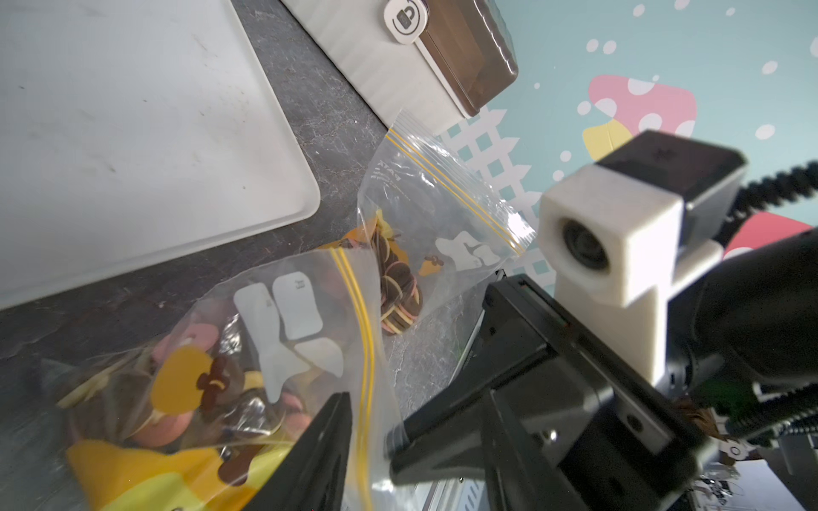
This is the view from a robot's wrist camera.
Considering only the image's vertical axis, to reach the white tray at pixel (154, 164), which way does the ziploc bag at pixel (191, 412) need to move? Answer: up
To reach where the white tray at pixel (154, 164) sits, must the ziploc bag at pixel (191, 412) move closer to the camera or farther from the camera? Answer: farther
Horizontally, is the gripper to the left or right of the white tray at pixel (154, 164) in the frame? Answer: right
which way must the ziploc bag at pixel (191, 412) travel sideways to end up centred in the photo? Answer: right
